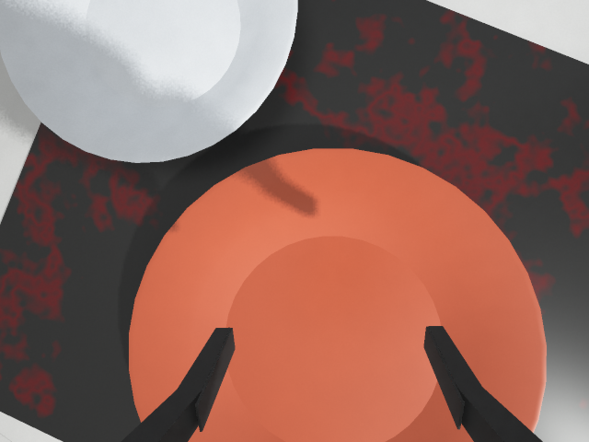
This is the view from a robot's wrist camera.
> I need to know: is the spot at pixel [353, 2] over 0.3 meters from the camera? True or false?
False.
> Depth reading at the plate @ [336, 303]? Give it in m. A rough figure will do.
Around 0.18 meters.
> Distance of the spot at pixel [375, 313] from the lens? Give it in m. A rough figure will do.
Around 0.18 meters.
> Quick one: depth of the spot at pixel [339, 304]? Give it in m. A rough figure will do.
Around 0.18 meters.
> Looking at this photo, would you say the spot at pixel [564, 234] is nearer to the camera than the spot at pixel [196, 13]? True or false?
True.
